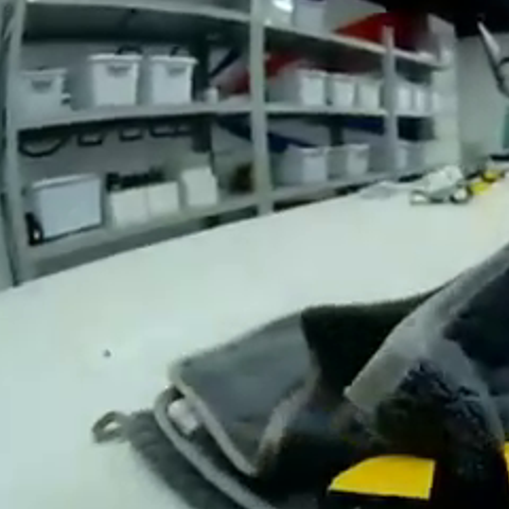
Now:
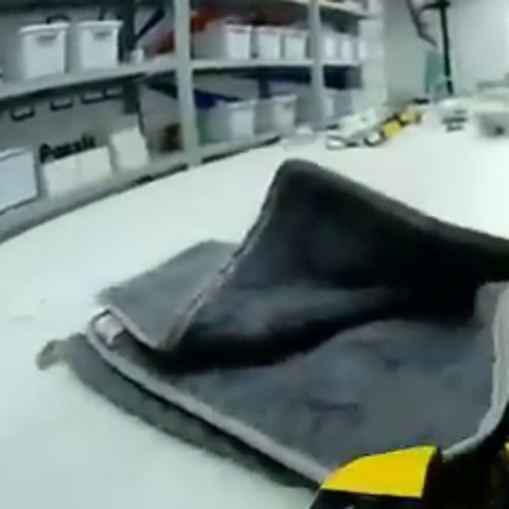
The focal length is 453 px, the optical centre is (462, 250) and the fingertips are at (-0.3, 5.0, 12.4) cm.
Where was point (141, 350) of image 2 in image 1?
[223, 453]
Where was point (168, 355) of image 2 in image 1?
[255, 463]
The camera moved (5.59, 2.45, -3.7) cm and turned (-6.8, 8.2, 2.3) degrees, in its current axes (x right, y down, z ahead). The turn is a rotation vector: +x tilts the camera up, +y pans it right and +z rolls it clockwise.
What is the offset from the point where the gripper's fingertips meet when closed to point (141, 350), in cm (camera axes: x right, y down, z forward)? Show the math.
Same point in image 1: (223, 453)
Lens distortion: too large to triangulate
Depth by eye ≈ 21.9 cm
Right of the camera ≈ -19.5 cm
Down from the camera ≈ 6.1 cm
From the fingertips = (right, down, depth) - fingertips = (-19.5, 6.1, 21.9) - (-0.3, 5.0, 12.4) = (-19.2, 1.1, 9.5) cm
Between the fingers? no
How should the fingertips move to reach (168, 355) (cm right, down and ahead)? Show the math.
Same point in image 1: (255, 463)
Lens distortion: too large to triangulate
Depth by eye ≈ 20.8 cm
Right of the camera ≈ -16.3 cm
Down from the camera ≈ 5.8 cm
From the fingertips = (right, down, depth) - fingertips = (-16.3, 5.8, 20.8) - (-0.3, 5.0, 12.4) = (-16.0, 0.8, 8.4) cm
Between the fingers? no
